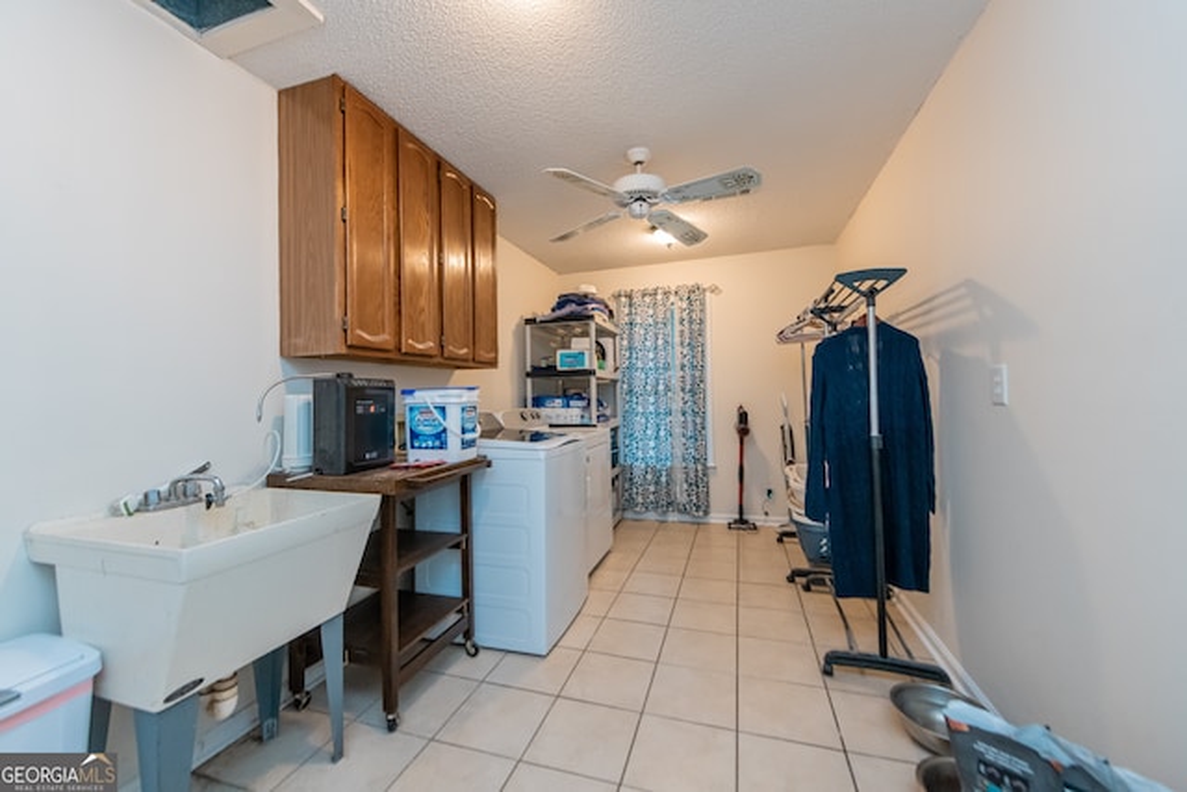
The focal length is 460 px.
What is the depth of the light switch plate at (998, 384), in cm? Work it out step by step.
Endpoints: (998, 363), (1000, 406)
True size ≈ 14.1 cm
Size in the image = √((1000 - 998)² + (406 - 363)²) = 43 px
Distance = focal length × true size / size in the image = 460 × 14.1 / 43 = 150.8 cm
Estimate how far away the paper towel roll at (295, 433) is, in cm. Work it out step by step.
Endpoints: (297, 394), (297, 472)
True size ≈ 30.1 cm
Size in the image = 472 - 394 = 78 px
Distance = focal length × true size / size in the image = 460 × 30.1 / 78 = 177.5 cm
